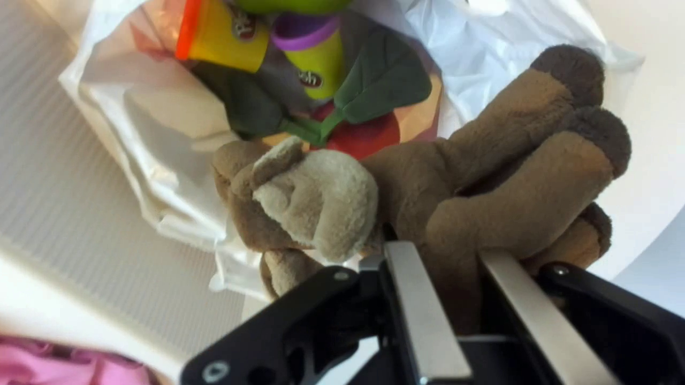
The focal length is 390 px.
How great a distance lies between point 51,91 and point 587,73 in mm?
317

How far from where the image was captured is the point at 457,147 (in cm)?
15.4

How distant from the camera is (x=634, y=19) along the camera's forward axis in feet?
1.04

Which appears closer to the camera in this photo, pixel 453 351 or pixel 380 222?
pixel 453 351

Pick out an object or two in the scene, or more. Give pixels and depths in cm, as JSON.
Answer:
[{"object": "dark green leaves", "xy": [386, 77], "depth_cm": 29.3}, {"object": "orange lid", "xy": [188, 30], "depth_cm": 24.1}, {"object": "long-legged brown plush animal", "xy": [412, 187], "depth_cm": 14.9}, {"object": "purple lid", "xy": [325, 31], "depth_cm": 27.1}]

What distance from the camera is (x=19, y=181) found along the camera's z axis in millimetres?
230

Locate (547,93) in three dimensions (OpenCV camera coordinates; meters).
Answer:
(0.074, -0.037, 0.143)

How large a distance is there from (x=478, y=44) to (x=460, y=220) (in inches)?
7.98

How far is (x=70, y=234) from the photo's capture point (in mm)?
251

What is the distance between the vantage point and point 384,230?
0.16 m

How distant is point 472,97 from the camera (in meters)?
0.30

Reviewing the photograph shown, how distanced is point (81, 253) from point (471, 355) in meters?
0.26

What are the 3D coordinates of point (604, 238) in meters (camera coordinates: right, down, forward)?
(0.089, 0.015, 0.134)

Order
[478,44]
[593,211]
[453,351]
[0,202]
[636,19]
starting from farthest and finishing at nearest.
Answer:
[636,19]
[478,44]
[0,202]
[593,211]
[453,351]

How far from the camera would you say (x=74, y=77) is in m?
0.23

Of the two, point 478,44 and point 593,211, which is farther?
point 478,44

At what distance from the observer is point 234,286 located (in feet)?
0.98
